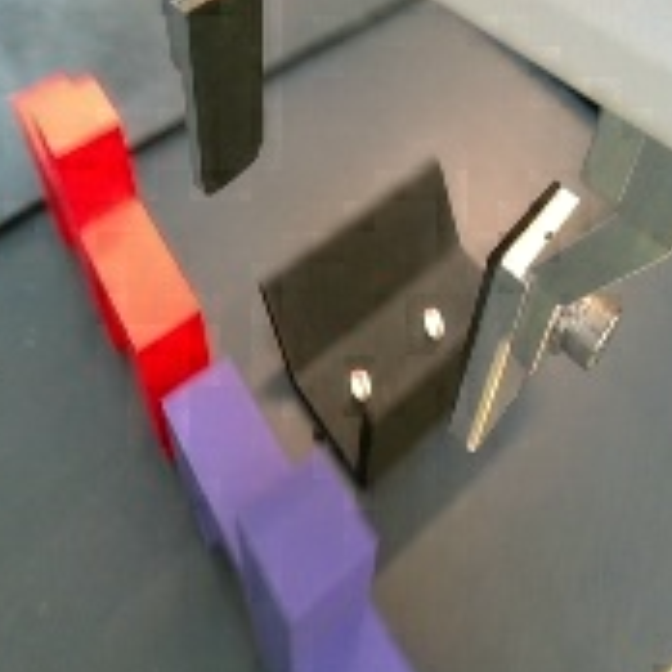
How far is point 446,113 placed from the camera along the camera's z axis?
1.402 ft

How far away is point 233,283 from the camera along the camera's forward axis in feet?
1.144

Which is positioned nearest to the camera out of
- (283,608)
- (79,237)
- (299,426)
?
(283,608)

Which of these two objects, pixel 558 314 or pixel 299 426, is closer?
pixel 558 314

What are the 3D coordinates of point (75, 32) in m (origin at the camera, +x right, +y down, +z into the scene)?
(-0.161, -0.141, 0.373)

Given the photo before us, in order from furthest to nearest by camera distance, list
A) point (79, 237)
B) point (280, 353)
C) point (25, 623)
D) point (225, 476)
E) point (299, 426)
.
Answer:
1. point (280, 353)
2. point (299, 426)
3. point (79, 237)
4. point (25, 623)
5. point (225, 476)

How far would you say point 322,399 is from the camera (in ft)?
1.007

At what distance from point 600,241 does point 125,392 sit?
0.262 m

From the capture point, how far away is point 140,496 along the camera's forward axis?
0.283 meters

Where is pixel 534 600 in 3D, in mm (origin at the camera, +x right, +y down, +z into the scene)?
(88, 88, 267)

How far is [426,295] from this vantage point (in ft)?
1.120

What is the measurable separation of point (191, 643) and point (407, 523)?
0.348ft

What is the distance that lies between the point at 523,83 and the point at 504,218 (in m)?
0.108

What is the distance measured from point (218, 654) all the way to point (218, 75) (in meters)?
0.190

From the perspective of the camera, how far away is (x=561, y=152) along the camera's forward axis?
0.411 meters

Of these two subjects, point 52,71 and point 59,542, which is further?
point 52,71

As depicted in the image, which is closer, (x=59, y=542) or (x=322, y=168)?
(x=59, y=542)

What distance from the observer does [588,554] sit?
0.279 meters

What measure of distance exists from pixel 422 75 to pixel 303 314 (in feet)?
0.674

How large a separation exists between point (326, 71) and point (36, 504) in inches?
11.73

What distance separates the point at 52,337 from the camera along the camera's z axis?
12.81 inches

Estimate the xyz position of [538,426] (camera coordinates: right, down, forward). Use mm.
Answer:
(102, 35, 310)

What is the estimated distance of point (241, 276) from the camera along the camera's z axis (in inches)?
13.87
